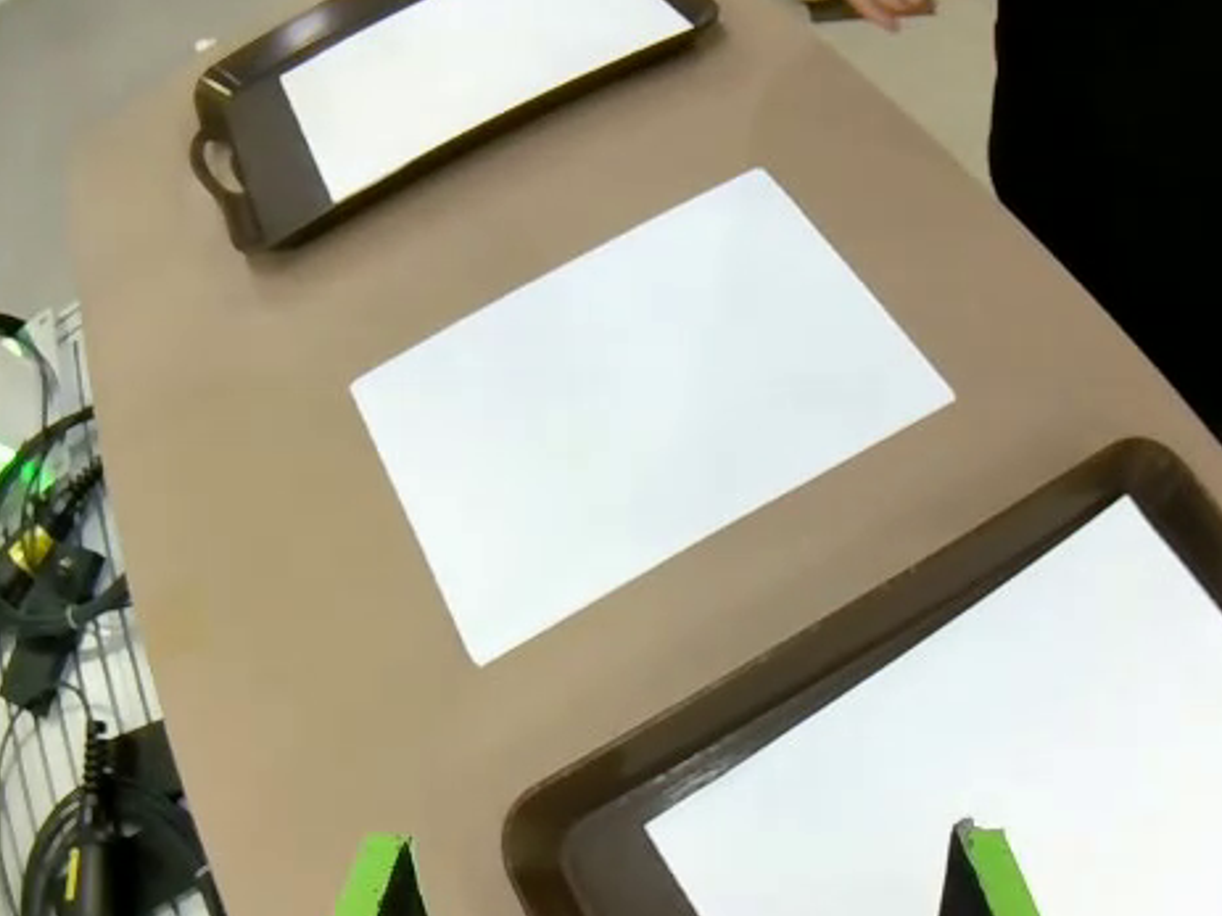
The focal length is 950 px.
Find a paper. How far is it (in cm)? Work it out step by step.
Location: (658, 389)
Opposite edges: (413, 526), (854, 277)
Apparent size = sqrt((854 - 413)^2 + (526 - 277)^2) = 506 px
Physical size: about 29.3 cm
Distance = focal length * physical size / apparent size = 950 * 29.3 / 506 = 55.0 cm
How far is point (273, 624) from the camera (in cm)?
51.0
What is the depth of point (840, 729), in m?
0.439
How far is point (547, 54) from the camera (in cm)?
65.3
